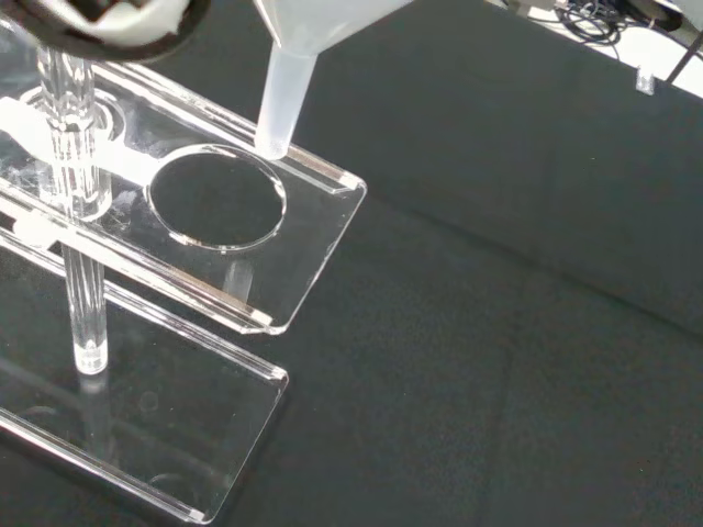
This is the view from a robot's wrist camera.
Can you tell how far the spot at pixel (568, 23) is from the camera? (Unit: cm)
222.9
Can you tell how far the spot at pixel (98, 374) is from the camera? (Unit: cm)
37.2
Can you tell how far the spot at pixel (370, 99) is from the camera? (Unit: cm)
57.9
Can you tell how far the spot at pixel (615, 211) is from the camera? (Unit: cm)
58.3
